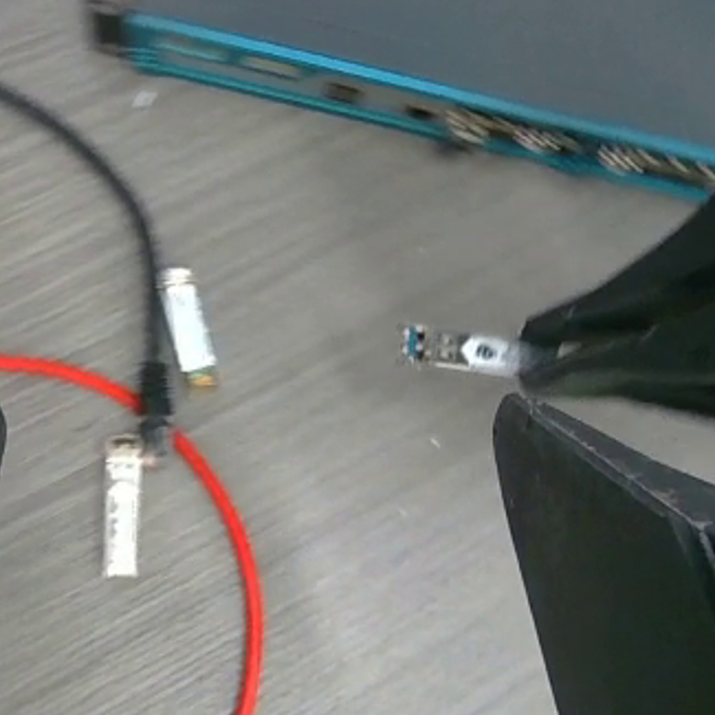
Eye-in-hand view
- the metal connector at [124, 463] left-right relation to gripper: Left.
